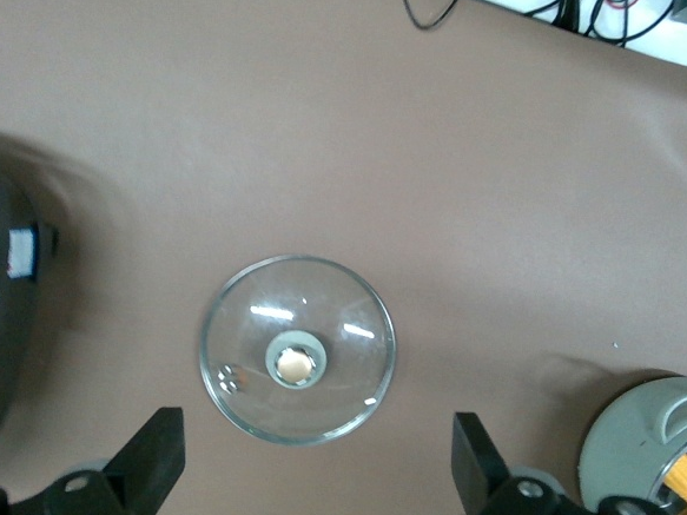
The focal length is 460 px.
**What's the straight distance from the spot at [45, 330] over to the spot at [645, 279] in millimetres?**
760

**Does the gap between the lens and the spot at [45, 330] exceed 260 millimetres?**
Yep

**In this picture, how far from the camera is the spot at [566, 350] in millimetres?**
591

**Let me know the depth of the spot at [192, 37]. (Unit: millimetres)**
534

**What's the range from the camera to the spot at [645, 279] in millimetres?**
590

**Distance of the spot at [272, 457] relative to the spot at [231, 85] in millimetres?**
462

